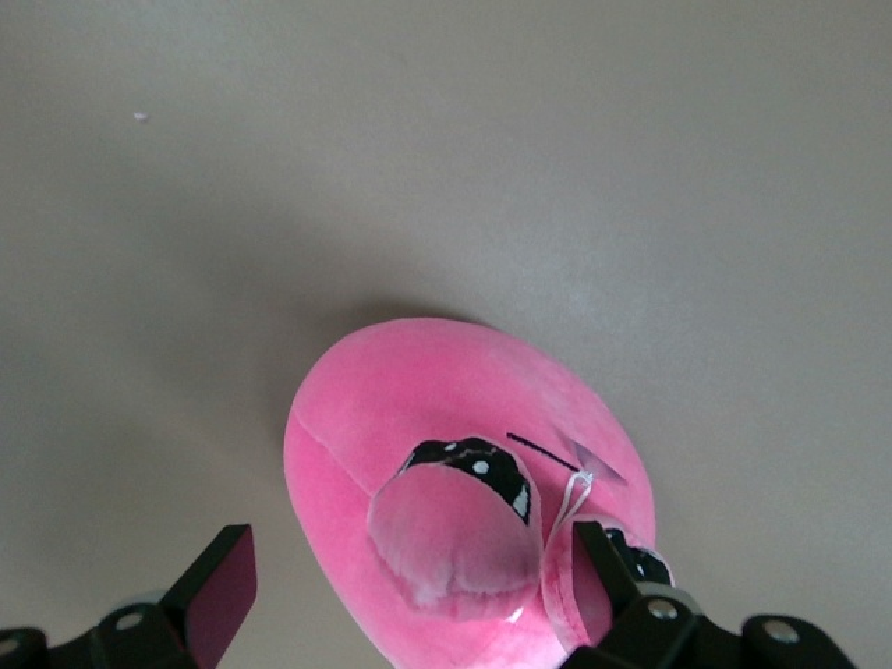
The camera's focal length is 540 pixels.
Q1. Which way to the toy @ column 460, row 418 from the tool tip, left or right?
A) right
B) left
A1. A)

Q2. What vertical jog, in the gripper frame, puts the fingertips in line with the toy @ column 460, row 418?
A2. Up 1.0 cm.

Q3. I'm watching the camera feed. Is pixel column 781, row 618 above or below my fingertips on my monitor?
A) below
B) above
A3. A)

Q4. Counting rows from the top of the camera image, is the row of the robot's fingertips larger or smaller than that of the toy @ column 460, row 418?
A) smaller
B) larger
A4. B)

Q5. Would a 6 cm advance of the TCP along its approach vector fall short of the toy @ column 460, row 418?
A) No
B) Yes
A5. B)

